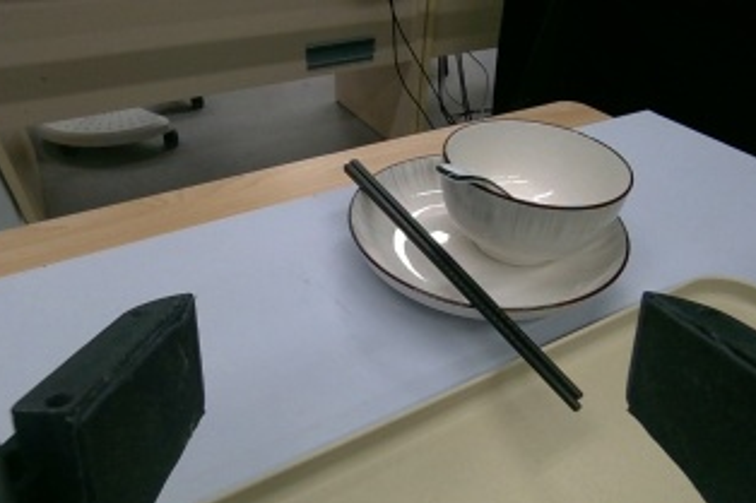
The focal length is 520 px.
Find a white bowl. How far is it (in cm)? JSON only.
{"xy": [564, 176], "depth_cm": 35.6}
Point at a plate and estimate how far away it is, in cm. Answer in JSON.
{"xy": [533, 292], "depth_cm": 32.4}
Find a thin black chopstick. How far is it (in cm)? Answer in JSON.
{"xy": [554, 379], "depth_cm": 23.6}
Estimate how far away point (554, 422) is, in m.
0.258
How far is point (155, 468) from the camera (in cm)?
7.7
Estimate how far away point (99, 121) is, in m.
1.685
